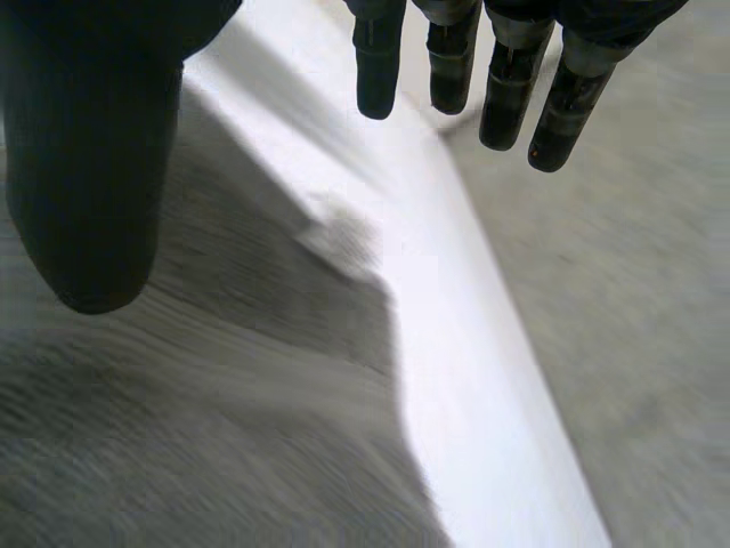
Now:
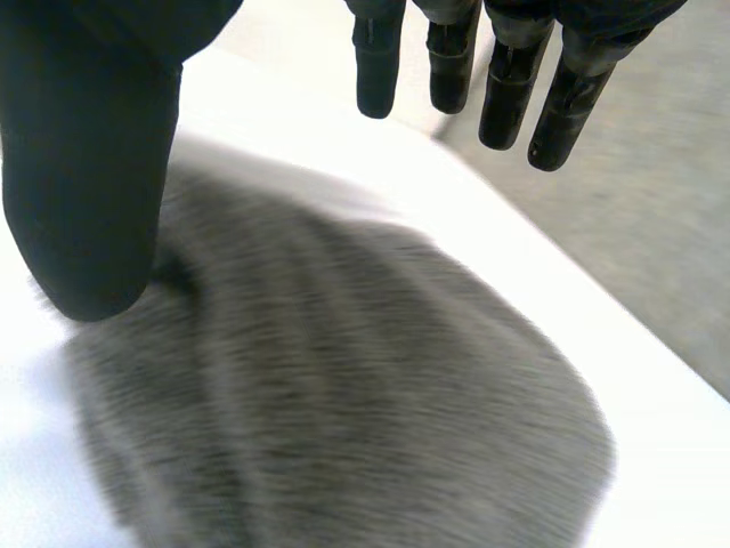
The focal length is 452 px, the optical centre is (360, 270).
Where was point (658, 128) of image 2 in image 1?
[646, 220]
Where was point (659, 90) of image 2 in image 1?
[663, 186]
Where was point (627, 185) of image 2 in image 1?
[595, 261]
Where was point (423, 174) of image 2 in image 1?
[413, 163]
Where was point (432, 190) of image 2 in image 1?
[415, 183]
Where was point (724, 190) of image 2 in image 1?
[675, 303]
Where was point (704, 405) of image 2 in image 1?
[568, 491]
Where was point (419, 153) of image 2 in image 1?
[418, 141]
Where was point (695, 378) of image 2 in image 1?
[571, 461]
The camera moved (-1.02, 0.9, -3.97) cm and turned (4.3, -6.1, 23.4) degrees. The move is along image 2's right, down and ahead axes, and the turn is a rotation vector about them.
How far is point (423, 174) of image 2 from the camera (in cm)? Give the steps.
Same point in image 1: (413, 163)
Lens distortion: small
Without the rotation = (413, 163) rotated by (-4.3, 6.1, -23.4) degrees = (420, 174)
Parallax in x = 420 - 423 = -3 px, too small to triangulate
Depth by eye ≈ 65.3 cm
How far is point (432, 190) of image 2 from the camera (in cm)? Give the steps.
Same point in image 1: (415, 183)
Lens distortion: small
Without the rotation = (415, 183) rotated by (-4.3, 6.1, -23.4) degrees = (430, 192)
Parallax in x = 430 - 432 = -2 px, too small to triangulate
Depth by eye ≈ 60.7 cm
